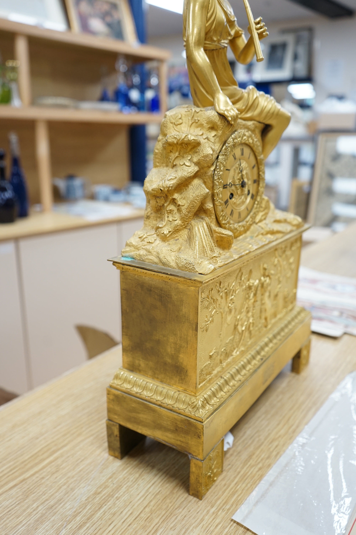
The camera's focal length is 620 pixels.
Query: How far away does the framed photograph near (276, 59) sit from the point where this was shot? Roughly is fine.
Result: 456 centimetres.
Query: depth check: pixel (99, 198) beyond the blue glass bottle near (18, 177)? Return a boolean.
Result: True
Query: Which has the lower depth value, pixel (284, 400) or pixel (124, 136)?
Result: Pixel (284, 400).
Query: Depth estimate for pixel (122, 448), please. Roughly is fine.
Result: 99 centimetres.
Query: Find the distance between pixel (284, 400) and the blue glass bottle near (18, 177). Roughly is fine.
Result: 113 centimetres.
